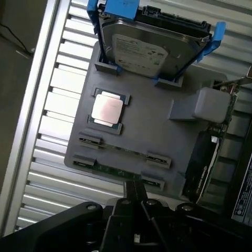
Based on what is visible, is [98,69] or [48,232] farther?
[98,69]

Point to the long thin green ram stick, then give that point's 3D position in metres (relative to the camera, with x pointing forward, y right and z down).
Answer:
[113,170], at (0.327, -0.020, 0.071)

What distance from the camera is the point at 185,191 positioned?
288 mm

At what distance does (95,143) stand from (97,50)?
14.6 centimetres

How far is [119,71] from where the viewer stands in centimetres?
32.3

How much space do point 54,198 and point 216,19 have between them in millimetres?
393

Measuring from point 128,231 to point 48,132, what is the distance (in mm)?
287

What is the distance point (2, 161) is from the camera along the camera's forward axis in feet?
3.889

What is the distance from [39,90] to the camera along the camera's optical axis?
0.332m

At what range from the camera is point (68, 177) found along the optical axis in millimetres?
337

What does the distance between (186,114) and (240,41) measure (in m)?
0.199

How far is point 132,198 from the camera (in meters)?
0.120

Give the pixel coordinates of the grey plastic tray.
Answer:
(159, 134)

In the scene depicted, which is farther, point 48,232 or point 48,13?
point 48,13

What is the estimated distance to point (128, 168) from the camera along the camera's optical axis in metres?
0.331

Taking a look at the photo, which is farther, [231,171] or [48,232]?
[231,171]

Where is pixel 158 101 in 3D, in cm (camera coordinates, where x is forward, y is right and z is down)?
(32.9, 5.1, -3.9)

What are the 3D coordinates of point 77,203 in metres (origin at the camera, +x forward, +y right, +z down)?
(0.338, -0.082, 0.129)

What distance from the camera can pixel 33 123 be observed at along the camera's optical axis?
0.333 meters
